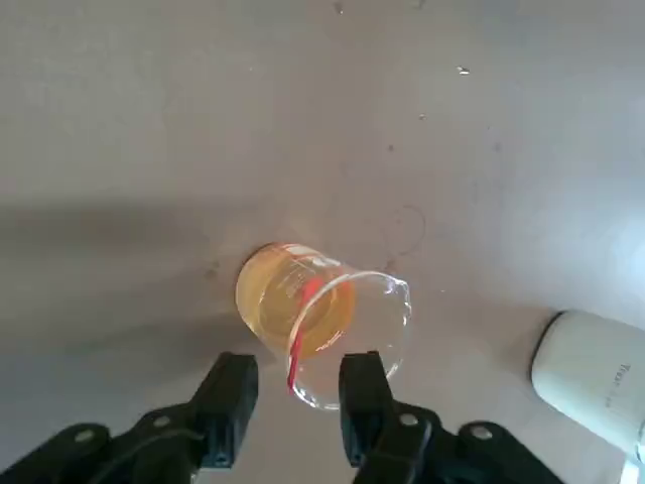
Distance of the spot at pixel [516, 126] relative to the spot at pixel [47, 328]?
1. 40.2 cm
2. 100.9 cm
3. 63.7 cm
1
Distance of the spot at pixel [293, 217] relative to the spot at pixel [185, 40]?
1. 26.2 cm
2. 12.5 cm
2
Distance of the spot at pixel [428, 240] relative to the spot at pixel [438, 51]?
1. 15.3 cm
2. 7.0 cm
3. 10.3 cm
1
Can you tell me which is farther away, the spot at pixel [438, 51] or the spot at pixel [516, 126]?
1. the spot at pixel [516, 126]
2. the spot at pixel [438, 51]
1
